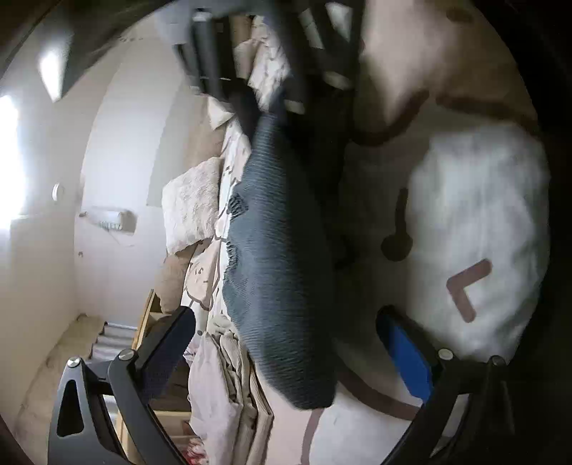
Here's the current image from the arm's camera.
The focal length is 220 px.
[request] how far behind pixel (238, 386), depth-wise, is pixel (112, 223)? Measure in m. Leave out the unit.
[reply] 0.800
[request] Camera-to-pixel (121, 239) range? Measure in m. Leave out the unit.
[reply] 1.145
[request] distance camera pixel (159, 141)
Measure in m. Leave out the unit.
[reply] 1.154
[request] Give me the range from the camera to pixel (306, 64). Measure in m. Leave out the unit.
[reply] 0.080
